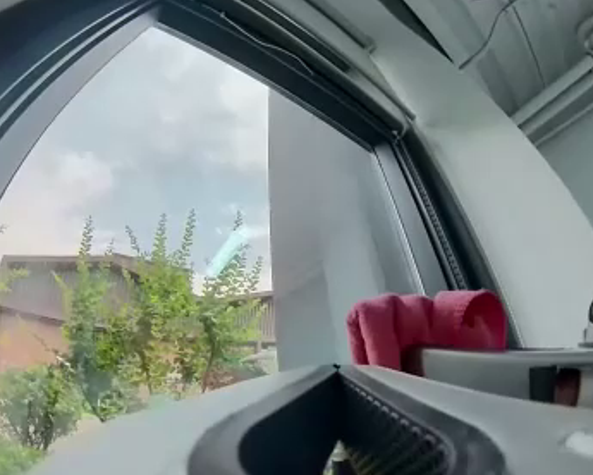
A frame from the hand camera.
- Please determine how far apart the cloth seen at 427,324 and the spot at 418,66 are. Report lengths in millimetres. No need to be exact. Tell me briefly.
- Estimated: 963mm.
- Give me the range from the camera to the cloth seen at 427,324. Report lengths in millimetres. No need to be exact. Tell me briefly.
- Looks like 137mm.
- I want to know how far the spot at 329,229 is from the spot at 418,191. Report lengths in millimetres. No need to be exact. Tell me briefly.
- approx 419mm
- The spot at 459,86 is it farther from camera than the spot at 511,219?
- yep
